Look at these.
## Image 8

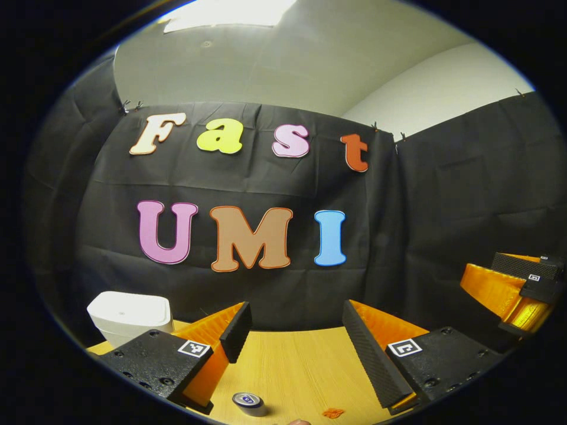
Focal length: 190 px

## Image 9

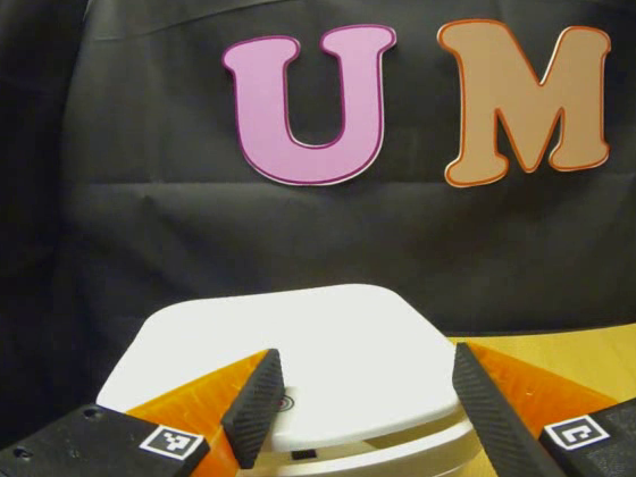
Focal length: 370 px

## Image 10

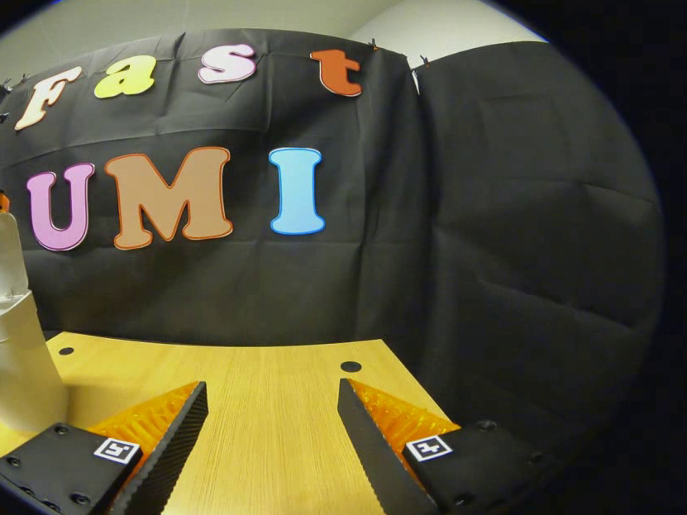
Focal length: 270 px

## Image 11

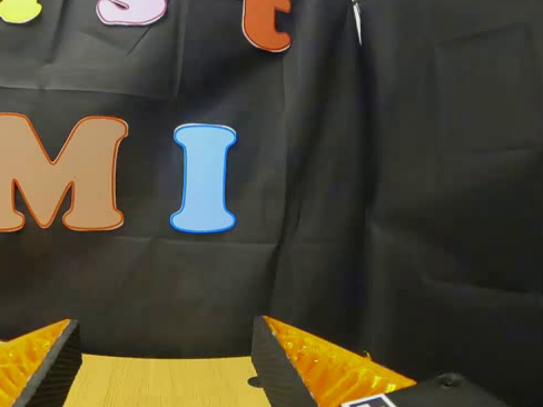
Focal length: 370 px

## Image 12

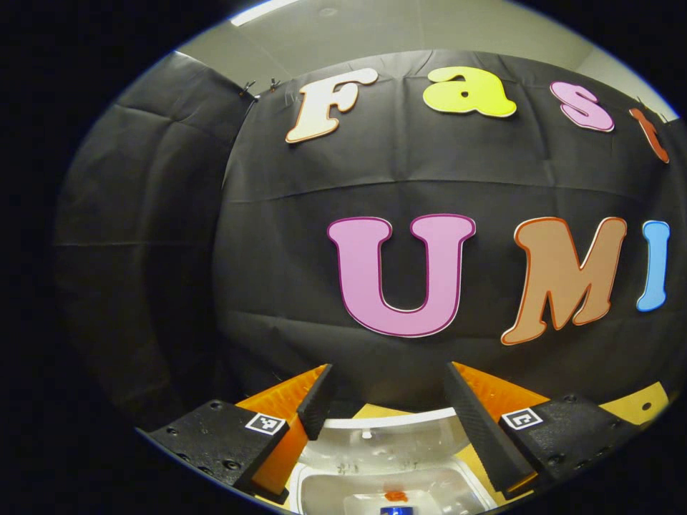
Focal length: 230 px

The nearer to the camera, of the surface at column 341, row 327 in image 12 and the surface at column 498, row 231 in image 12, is the surface at column 498, row 231 in image 12.
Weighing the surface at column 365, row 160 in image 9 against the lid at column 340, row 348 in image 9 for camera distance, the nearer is the lid at column 340, row 348 in image 9.
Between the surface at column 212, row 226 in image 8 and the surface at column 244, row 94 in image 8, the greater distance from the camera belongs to the surface at column 244, row 94 in image 8.
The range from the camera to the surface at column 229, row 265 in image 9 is 68.9 centimeters.
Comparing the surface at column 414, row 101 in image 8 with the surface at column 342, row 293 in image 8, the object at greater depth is the surface at column 414, row 101 in image 8.
